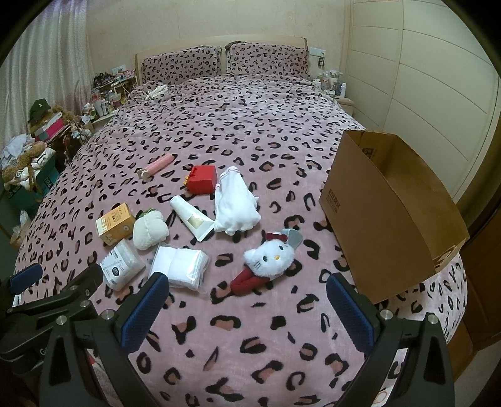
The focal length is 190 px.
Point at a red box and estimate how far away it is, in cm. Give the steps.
Pixel: (202, 178)
Edges: (201, 165), (201, 194)
Size in the image = 194 − 165 = 29 px
Physical size ≈ 6.2 cm
Depth = focal length × physical size / size in the image = 190 × 6.2 / 29 = 40.6 cm
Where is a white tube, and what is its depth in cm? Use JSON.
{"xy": [195, 221], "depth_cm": 33.5}
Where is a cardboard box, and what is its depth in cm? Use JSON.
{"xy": [115, 225], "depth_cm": 30.5}
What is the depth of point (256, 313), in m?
0.25
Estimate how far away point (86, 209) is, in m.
0.38
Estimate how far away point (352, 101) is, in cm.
136.6
